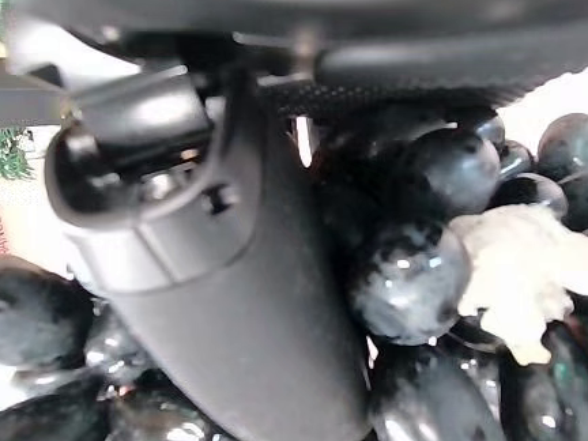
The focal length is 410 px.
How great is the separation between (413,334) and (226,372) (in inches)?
1.20

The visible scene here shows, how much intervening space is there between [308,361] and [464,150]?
44 millimetres

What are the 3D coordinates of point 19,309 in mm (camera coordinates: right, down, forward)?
(-48, 16, 78)

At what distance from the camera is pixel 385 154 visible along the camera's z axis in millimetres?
78

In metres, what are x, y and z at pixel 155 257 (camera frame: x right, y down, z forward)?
(-0.018, 0.005, 0.056)

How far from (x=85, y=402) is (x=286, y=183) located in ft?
0.20

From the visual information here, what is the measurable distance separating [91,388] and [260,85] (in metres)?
0.07

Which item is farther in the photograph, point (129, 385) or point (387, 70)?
point (129, 385)

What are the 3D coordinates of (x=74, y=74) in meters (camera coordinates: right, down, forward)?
(-0.027, -0.018, 0.056)

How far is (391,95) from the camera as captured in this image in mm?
78

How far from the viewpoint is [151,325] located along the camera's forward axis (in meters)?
0.06

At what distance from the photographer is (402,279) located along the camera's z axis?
63 mm

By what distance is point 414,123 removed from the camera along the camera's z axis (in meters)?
0.08

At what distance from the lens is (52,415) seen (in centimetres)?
8.1

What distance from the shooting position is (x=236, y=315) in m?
0.06

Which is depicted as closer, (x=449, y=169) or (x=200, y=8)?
(x=200, y=8)

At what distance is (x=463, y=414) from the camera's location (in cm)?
6.5

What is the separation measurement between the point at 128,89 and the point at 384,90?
0.04 meters

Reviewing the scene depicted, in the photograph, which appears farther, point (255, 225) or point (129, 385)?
point (129, 385)

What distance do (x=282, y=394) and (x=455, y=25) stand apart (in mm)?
59

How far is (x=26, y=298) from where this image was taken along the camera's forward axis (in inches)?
3.11
